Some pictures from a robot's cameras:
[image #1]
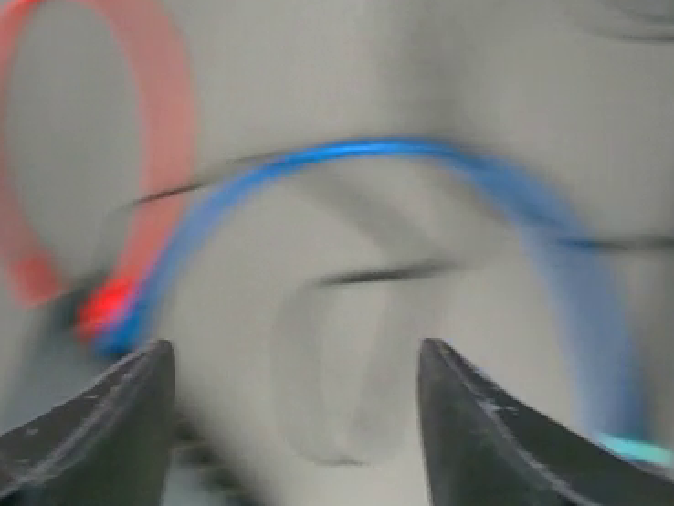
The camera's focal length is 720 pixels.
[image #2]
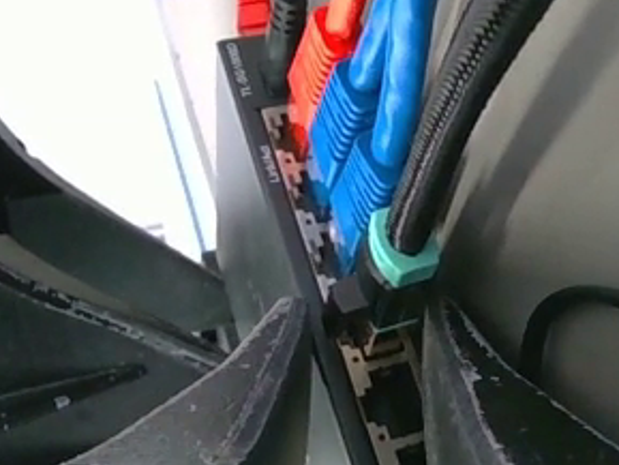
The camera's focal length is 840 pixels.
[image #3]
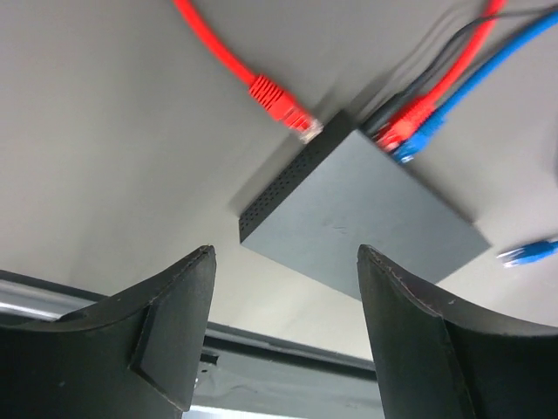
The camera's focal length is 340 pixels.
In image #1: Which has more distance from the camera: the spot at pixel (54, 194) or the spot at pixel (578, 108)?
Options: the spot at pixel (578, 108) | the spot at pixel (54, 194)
the spot at pixel (54, 194)
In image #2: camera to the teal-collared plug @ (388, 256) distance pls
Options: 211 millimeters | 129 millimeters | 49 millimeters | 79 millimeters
129 millimeters
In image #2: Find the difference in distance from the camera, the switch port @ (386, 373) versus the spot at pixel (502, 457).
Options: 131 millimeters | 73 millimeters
73 millimeters
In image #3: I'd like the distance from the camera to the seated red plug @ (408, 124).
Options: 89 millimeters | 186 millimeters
186 millimeters
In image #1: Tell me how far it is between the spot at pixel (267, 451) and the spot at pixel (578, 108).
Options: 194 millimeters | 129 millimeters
194 millimeters
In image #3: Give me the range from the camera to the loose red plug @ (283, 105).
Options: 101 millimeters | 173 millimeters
173 millimeters
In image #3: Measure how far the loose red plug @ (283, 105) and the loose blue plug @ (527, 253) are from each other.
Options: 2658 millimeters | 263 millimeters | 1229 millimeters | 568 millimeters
263 millimeters
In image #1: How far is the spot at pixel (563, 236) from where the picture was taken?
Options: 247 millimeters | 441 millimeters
247 millimeters
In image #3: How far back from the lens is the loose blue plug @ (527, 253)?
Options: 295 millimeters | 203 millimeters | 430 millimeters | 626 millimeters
295 millimeters
